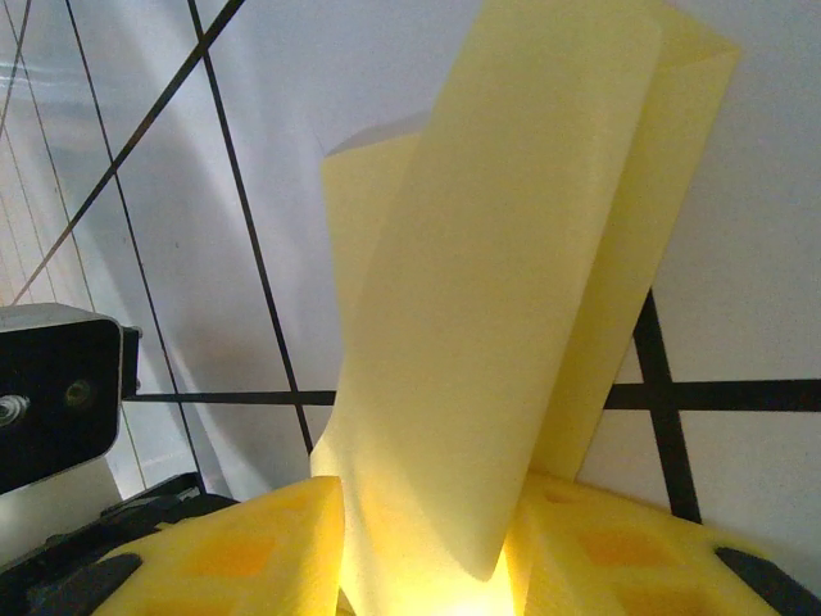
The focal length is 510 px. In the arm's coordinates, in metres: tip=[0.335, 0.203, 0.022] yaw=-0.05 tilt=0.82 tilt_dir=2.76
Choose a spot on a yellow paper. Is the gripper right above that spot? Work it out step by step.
Yellow paper: pixel (468, 225)
Going straight down, the gripper lands at: (438, 490)
Error right in the picture ≈ 0.007 m
Error up in the picture ≈ 0.050 m
Picture right, in the arm's axes = (cos(yaw), sin(yaw)) = (cos(-0.05), sin(-0.05)) = (0.999, -0.050)
Picture up, in the arm's axes = (-sin(yaw), cos(yaw)) = (0.050, 0.999)
Move = error right · picture right + error up · picture up = 0.007 · (0.999, -0.050) + 0.050 · (0.050, 0.999) = (0.009, 0.050) m
Target = tip + move = (0.335, 0.203) + (0.009, 0.050) = (0.344, 0.253) m
Length of the move = √(0.009² + 0.050²) = 0.051 m
Lined up (within 0.02 m)? 0.051 ≥ 0.02, so no
